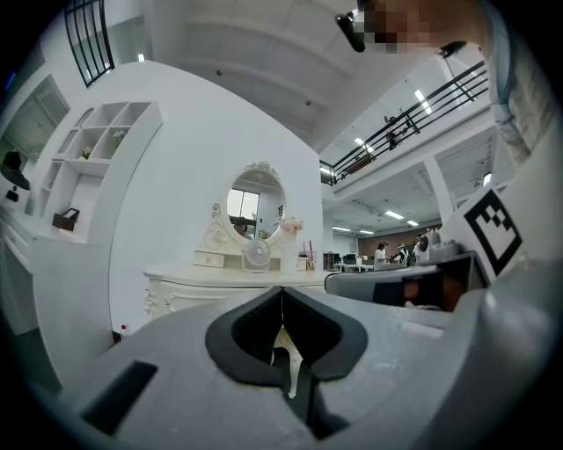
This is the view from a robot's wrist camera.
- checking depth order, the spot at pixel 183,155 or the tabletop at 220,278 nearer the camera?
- The nearer one is the tabletop at 220,278.
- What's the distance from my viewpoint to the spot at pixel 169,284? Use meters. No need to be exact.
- About 0.35 m.
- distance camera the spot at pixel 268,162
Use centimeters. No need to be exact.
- That's 111 cm.
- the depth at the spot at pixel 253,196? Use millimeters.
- That's 1014 mm.
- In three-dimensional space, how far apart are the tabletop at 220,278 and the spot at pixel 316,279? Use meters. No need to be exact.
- That's roughly 0.41 m.
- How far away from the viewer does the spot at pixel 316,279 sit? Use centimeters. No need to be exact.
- Roughly 58 cm from the viewpoint.
